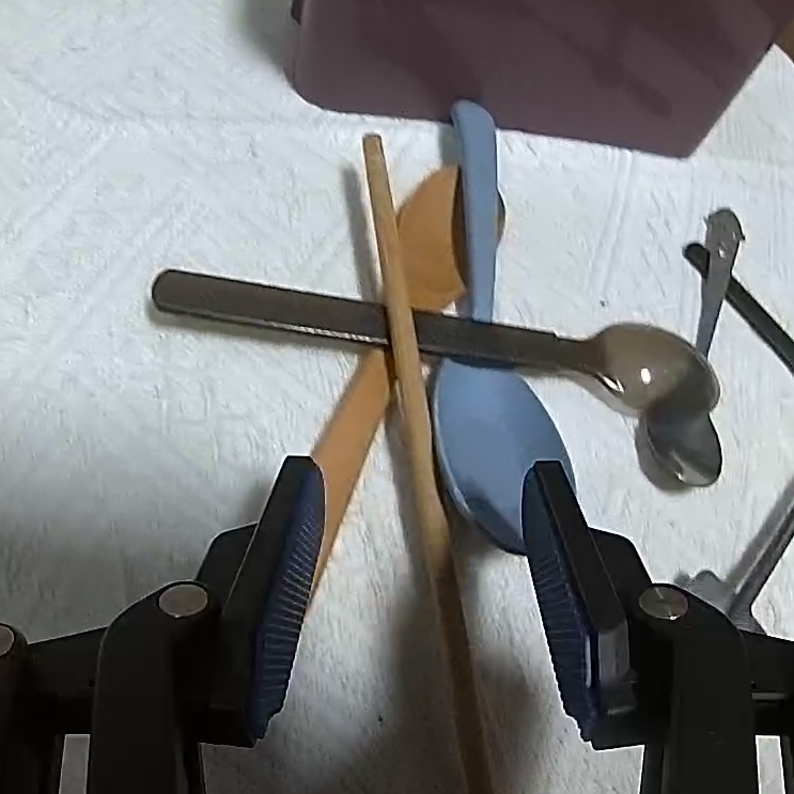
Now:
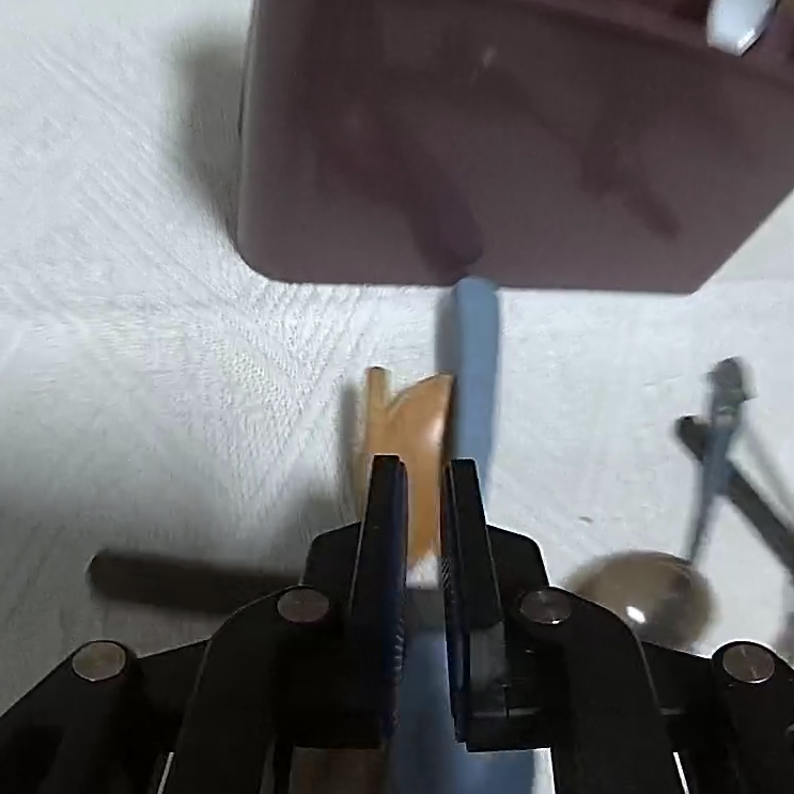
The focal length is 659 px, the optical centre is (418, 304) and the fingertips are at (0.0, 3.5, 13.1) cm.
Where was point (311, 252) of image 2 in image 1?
[359, 88]
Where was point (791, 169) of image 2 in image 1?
[756, 43]
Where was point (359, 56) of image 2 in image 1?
out of view
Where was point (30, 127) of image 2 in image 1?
[109, 4]
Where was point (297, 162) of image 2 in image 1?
[352, 11]
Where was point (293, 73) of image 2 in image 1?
out of view
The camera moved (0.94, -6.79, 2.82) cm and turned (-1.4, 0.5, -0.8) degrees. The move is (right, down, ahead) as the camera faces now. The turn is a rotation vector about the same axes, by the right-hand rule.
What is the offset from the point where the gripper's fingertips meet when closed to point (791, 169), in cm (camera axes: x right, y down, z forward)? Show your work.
Match in image 1: (756, 43)
Lens distortion: too large to triangulate
Depth by eye ≈ 18.5 cm
Right of the camera ≈ 12.0 cm
Down from the camera ≈ -4.4 cm
From the fingertips = (right, down, depth) - fingertips = (12.0, -4.4, 18.5) - (0.0, 3.5, 13.1) = (12.0, -7.9, 5.4) cm
If I closed now, would that point be between the fingertips? no
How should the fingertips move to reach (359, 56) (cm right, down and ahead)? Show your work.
Match in image 1: out of view, so can't triangulate
Depth by eye ≈ 12.8 cm
Right of the camera ≈ -1.2 cm
Down from the camera ≈ -5.1 cm
From the fingertips = (right, down, depth) - fingertips = (-1.2, -5.1, 12.8) - (0.0, 3.5, 13.1) = (-1.2, -8.6, -0.3) cm
If I closed now, would that point be between the fingertips? no
